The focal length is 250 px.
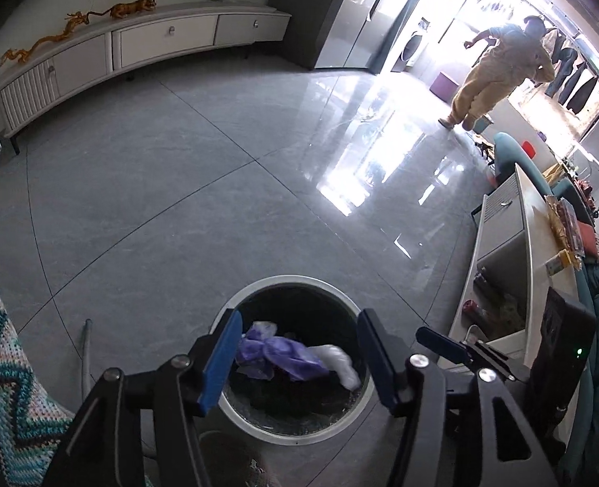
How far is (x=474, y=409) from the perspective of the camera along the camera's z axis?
2.06 inches

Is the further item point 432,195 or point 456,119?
point 456,119

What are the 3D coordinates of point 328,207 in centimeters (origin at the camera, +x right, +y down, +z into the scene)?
(9.8, -12.0, 82.3)

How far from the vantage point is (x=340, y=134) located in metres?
1.09

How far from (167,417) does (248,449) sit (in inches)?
20.91

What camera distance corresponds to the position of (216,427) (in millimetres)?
407

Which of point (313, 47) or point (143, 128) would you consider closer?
point (143, 128)

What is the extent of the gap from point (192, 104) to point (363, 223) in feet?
2.94

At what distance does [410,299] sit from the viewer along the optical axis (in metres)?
0.74

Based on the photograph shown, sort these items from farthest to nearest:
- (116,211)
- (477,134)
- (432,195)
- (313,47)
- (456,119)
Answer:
(477,134) → (456,119) → (313,47) → (432,195) → (116,211)

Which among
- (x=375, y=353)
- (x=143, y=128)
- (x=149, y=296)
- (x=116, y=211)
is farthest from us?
(x=143, y=128)

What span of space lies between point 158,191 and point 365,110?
1274 mm

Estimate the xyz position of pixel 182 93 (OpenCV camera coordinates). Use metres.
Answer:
(-0.564, -0.725, 0.940)

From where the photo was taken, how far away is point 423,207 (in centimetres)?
101.8

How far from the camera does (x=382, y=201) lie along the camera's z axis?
0.93 m

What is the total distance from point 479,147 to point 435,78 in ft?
4.60

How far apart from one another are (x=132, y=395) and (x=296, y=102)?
52.77 inches

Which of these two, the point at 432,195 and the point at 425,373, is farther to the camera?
the point at 432,195

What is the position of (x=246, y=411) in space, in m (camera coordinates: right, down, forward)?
(-0.075, 0.239, 0.289)

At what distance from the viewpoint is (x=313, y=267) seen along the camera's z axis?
691mm

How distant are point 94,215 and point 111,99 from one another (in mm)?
761

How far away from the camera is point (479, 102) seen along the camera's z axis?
1.51m

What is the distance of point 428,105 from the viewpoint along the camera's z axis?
207.5cm
